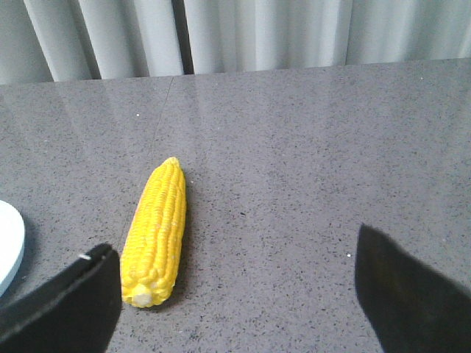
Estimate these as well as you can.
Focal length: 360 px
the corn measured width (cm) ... 5
